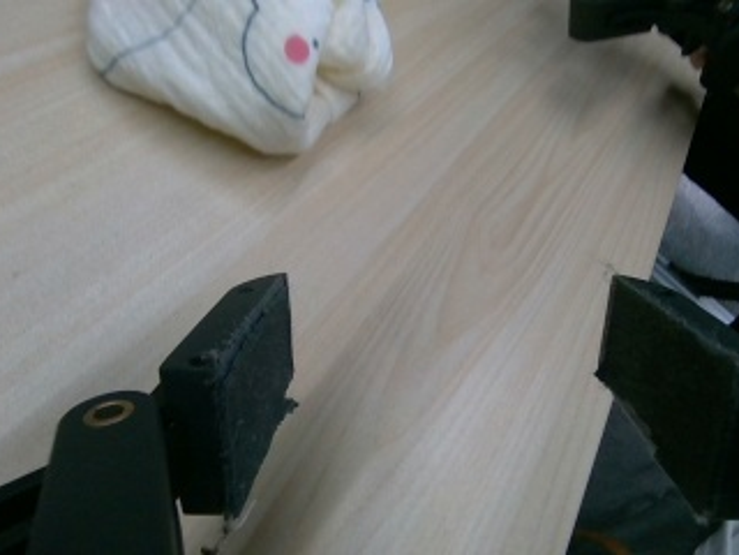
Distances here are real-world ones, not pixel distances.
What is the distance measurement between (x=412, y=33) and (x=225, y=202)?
0.482 feet

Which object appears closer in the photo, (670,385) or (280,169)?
(670,385)

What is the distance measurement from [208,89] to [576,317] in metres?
0.159

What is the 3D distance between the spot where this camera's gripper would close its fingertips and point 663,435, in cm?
4.9

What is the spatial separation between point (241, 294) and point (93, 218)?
0.264 feet

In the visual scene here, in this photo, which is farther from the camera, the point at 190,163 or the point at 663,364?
the point at 190,163

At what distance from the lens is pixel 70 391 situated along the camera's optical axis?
4.97 inches

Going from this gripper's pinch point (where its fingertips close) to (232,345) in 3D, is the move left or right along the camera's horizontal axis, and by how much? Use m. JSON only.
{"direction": "left", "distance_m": 0.038}

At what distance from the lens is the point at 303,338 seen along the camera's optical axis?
0.505ft

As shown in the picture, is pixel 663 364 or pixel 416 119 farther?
pixel 416 119

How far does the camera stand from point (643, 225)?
0.820ft

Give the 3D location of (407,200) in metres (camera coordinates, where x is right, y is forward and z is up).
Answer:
(0.015, 0.196, 0.030)

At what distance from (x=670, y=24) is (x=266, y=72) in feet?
0.670

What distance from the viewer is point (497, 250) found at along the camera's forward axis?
0.661 feet

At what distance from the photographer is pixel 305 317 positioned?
0.158 metres

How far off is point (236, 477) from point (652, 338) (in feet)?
0.233

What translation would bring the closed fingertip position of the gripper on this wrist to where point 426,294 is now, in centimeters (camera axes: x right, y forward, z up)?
(0.3, 6.6, 0.1)

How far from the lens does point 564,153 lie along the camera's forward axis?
252 millimetres

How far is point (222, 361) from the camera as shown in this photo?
0.234 feet

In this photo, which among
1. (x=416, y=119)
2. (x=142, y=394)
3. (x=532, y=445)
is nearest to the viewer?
(x=142, y=394)

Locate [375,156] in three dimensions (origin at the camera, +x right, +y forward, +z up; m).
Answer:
(0.003, 0.201, 0.048)

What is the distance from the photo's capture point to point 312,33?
0.158 metres

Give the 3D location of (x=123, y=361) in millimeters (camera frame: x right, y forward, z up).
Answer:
(-63, 134, -22)

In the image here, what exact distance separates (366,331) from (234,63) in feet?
0.300

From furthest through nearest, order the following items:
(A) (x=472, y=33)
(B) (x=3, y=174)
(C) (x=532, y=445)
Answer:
(A) (x=472, y=33) → (C) (x=532, y=445) → (B) (x=3, y=174)

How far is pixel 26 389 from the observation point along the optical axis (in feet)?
0.405

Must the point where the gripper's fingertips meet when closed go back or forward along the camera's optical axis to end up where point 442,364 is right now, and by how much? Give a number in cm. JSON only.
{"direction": "forward", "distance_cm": 5.5}
